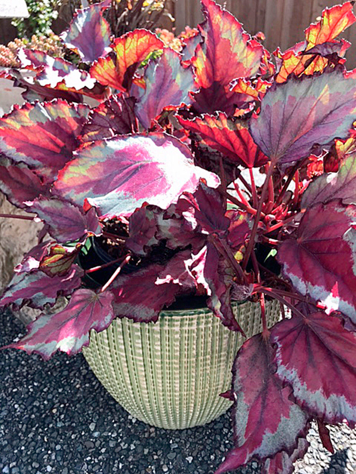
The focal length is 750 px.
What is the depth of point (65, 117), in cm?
90.8
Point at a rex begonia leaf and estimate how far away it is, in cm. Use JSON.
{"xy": [131, 174], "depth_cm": 76.1}
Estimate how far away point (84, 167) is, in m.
0.766
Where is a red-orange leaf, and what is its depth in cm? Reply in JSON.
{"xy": [125, 59], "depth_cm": 93.9}
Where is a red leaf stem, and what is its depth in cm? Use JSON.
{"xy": [257, 216], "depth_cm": 85.5}
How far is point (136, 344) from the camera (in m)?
0.972
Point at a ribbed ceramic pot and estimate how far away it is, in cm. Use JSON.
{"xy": [173, 363], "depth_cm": 98.3}
